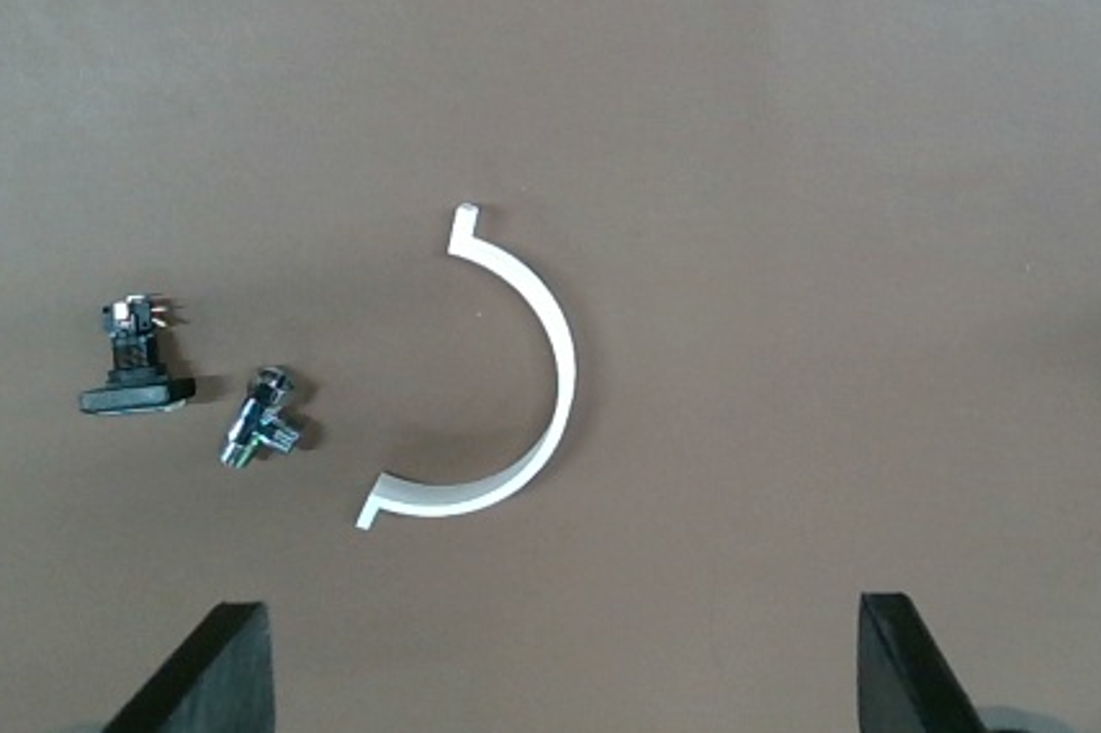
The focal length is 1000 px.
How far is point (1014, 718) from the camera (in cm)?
59.2
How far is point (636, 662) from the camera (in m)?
0.595
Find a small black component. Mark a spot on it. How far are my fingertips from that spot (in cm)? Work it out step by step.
Where the fingertips would meet: pixel (570, 622), depth: about 16.4 cm
Small black component: pixel (142, 387), depth: about 55.1 cm
Forward = object depth - fingertip depth = 55.1 - 16.4 = 38.7 cm
Right of the fingertips: about -26.2 cm
Down from the fingertips: about 1.7 cm
Distance = sqrt(forward^2 + right^2 + down^2) = sqrt(38.7^2 + (-26.2)^2 + 1.7^2) = 46.8 cm
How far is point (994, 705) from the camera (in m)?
0.595
